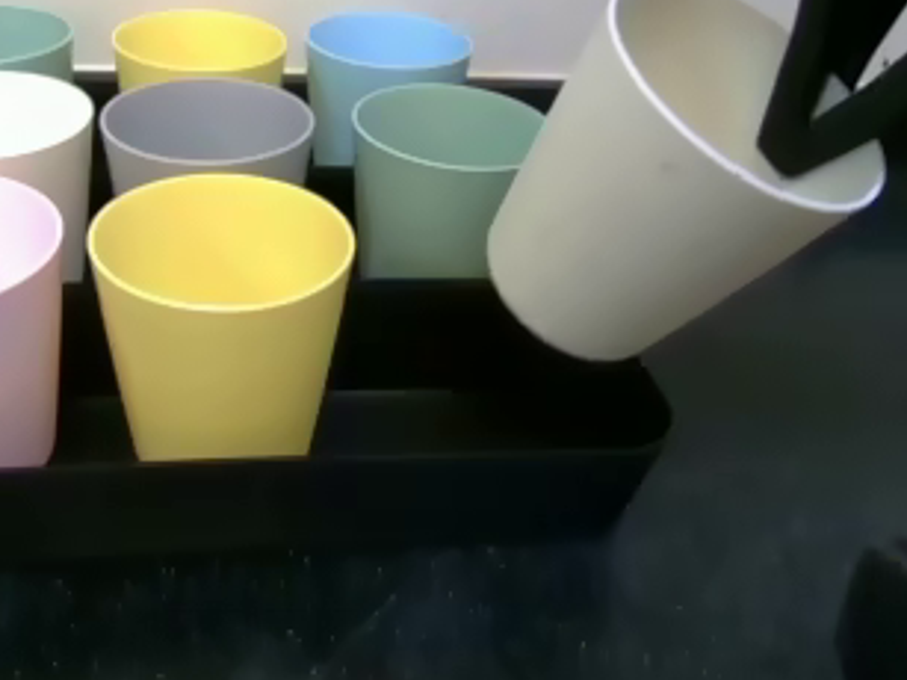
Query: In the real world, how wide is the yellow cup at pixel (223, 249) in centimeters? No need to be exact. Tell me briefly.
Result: Just about 7 cm.
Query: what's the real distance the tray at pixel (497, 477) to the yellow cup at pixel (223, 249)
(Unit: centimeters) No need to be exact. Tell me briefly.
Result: About 12 cm, straight-line.
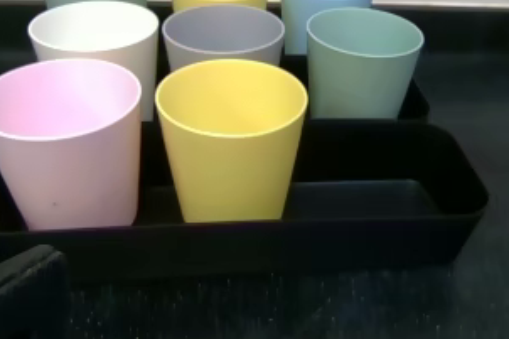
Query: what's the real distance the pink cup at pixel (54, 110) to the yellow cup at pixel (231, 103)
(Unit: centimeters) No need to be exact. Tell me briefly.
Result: About 10 cm, straight-line.
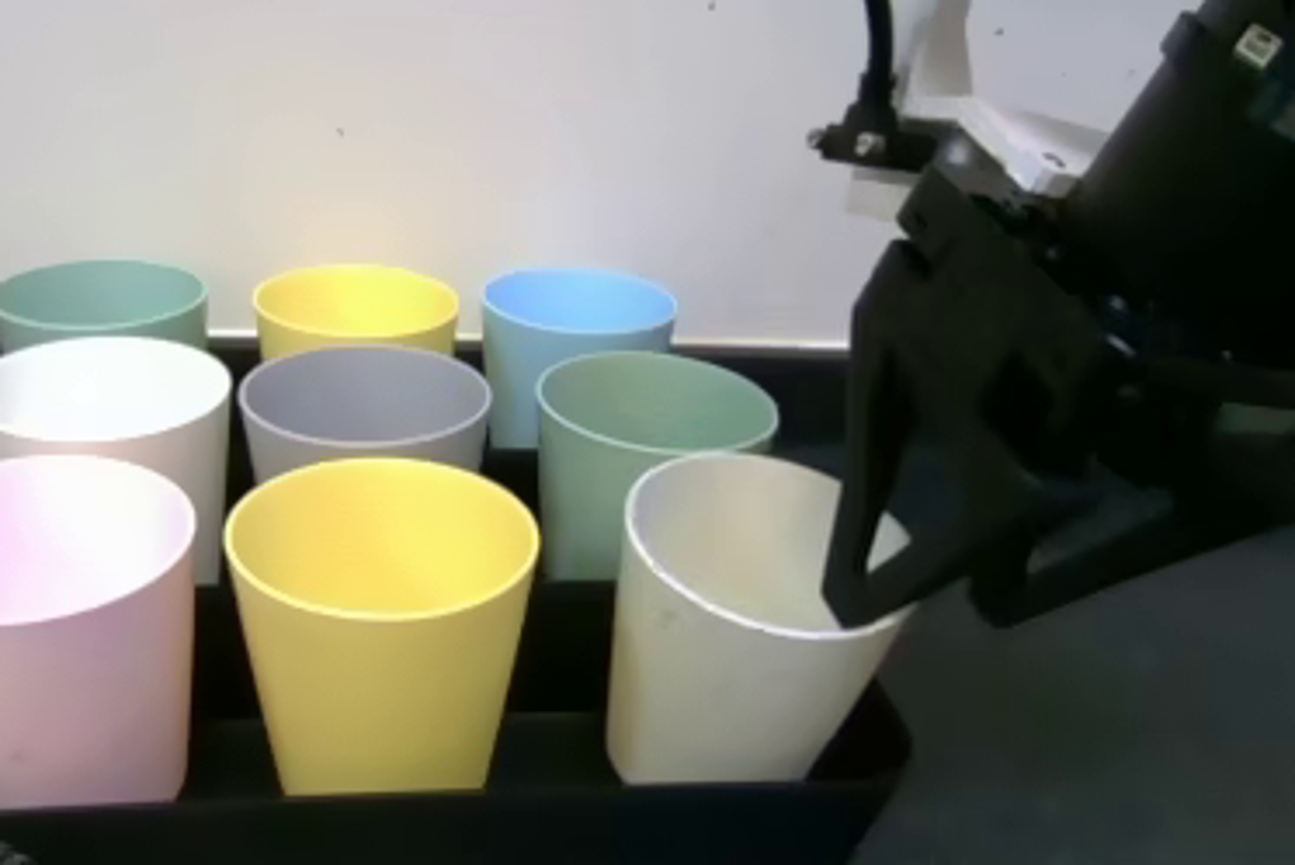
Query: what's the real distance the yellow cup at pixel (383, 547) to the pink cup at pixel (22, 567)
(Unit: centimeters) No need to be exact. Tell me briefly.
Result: About 10 cm, straight-line.
